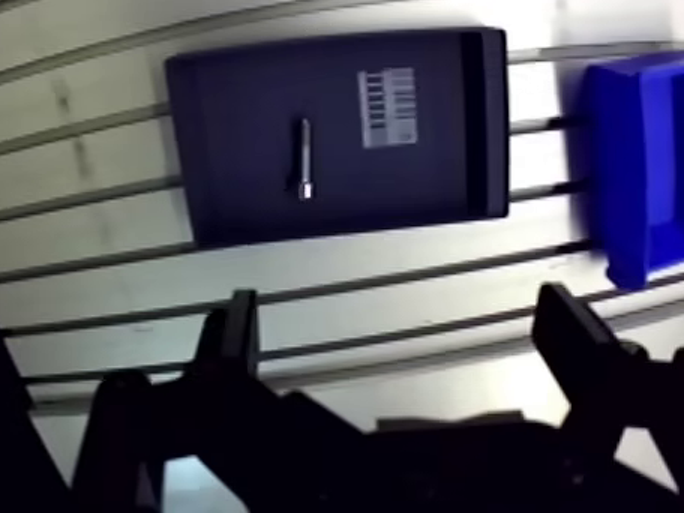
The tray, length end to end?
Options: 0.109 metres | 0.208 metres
0.208 metres
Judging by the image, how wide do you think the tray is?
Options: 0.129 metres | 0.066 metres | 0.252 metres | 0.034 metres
0.129 metres
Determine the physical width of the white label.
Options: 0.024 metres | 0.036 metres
0.036 metres
